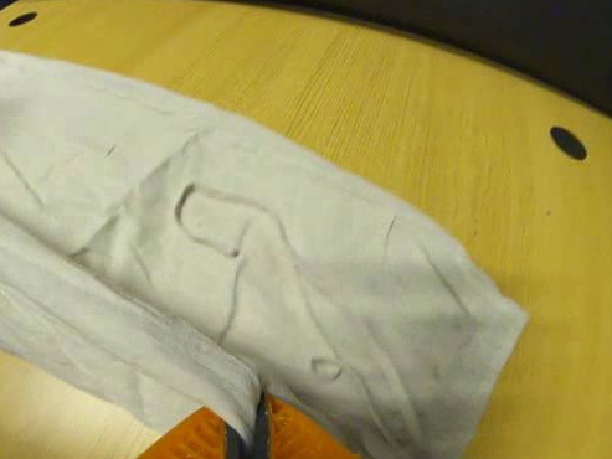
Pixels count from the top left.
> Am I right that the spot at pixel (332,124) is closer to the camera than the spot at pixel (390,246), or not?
no
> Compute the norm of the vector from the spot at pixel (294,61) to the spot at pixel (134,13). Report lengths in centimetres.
about 28.8 cm
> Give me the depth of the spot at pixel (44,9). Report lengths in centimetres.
about 49.7 cm
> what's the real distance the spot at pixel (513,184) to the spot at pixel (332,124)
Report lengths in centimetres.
about 20.1 cm
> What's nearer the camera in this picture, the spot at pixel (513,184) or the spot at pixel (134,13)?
the spot at pixel (513,184)
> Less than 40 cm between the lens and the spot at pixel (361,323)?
yes
